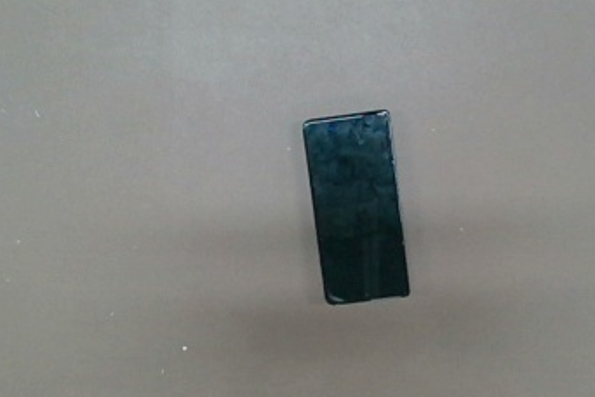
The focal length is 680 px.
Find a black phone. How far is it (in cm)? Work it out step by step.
Position in the image: (350, 152)
Edge pixels: (345, 116), (368, 299)
Span in the image = √((368 - 345)² + (299 - 116)²) = 184 px
Physical span ≈ 15.5 cm
Depth = focal length · physical span / span in the image = 680 · 15.5 / 184 = 57.3 cm
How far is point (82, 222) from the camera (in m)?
0.57
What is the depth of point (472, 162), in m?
0.56
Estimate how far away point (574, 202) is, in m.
0.56
